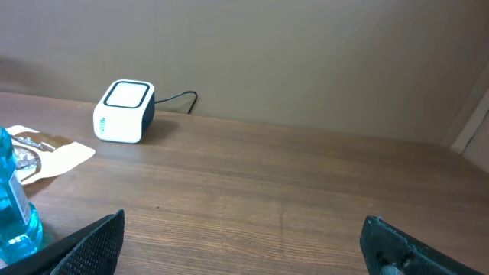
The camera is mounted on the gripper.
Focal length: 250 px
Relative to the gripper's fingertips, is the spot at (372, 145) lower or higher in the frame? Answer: higher
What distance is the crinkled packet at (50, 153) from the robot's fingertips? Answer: 424 mm
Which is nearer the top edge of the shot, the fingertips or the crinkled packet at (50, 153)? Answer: the crinkled packet at (50, 153)
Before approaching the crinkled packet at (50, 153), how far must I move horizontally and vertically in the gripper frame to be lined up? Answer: left by 307 mm, down by 115 mm
